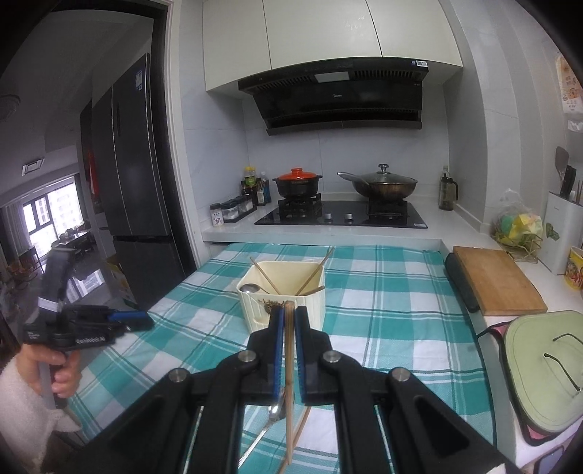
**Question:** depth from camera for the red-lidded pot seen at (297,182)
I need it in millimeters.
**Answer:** around 1014 millimeters

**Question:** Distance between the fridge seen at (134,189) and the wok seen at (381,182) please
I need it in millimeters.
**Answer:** around 1245 millimeters

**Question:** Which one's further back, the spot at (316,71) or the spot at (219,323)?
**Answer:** the spot at (316,71)

